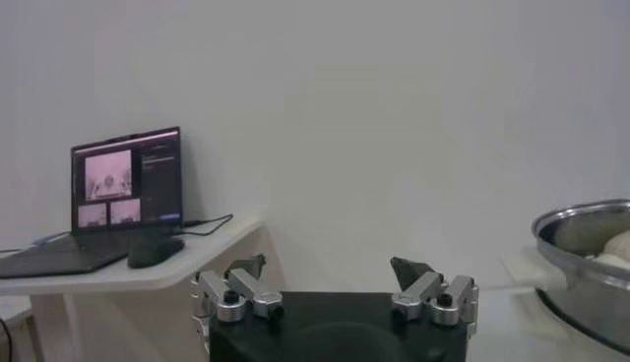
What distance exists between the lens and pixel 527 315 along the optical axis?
1.201ft

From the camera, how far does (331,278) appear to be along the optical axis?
771 millimetres

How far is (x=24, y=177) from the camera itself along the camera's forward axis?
0.982 metres

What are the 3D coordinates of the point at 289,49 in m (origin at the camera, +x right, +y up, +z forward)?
(-0.061, 0.301, 0.734)

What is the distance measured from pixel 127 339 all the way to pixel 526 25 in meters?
1.281

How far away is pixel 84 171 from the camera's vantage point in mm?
870

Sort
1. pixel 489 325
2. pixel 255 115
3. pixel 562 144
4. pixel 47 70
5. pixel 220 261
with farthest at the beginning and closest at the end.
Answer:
pixel 47 70
pixel 220 261
pixel 255 115
pixel 562 144
pixel 489 325

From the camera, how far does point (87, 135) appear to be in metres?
0.908

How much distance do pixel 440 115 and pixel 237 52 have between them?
0.485 metres

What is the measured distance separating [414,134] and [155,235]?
61.3cm

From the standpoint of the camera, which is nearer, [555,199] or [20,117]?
[555,199]

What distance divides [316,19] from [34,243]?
96.4cm

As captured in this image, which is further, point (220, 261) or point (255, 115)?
point (220, 261)

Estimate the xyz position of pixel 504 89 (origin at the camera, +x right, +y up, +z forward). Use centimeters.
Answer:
(37.1, 18.4, 63.4)

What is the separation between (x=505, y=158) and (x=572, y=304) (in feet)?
1.304

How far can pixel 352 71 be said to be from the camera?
70.4cm

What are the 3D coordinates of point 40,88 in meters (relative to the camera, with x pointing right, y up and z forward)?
(-0.799, 0.273, 0.928)

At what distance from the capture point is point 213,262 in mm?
845

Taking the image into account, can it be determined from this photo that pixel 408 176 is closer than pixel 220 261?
Yes

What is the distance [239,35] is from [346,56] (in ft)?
0.858

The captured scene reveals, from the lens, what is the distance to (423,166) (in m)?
0.688

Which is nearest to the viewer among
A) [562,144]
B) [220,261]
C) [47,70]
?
[562,144]

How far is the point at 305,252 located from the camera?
0.780m
